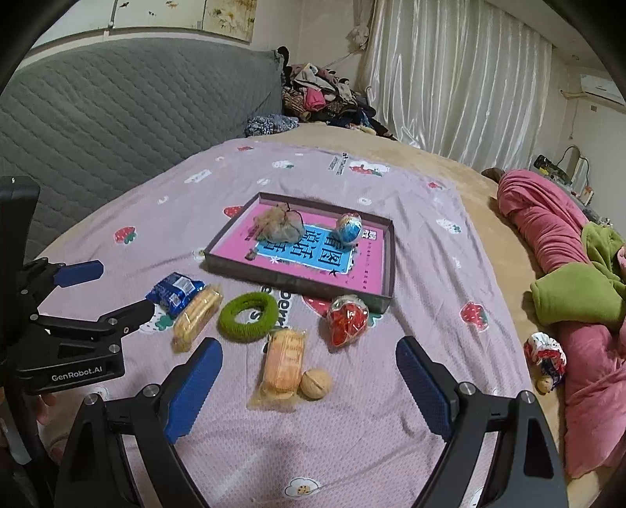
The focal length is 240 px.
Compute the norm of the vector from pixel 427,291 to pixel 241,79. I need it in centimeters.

138.7cm

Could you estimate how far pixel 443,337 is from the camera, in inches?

12.2in

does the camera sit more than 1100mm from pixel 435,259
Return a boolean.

false

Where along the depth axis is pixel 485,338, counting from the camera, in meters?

0.306m

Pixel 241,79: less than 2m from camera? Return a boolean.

true

